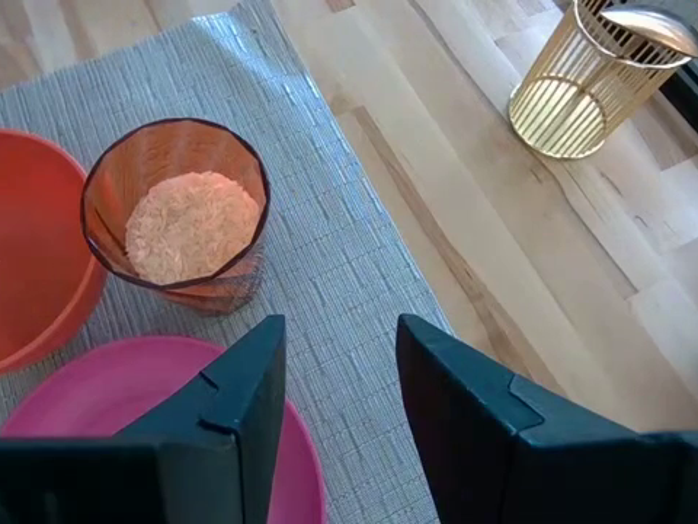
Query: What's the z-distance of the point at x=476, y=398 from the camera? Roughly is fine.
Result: 7cm
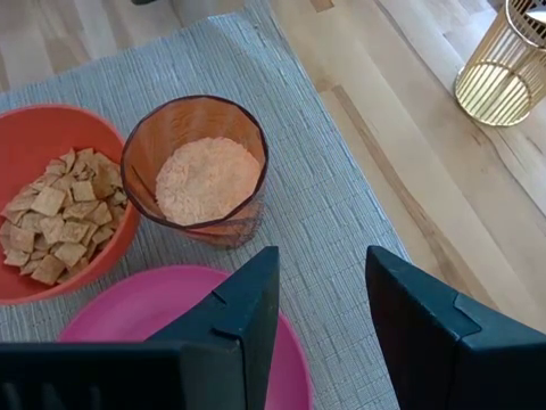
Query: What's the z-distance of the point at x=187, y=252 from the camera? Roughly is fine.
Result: 33cm
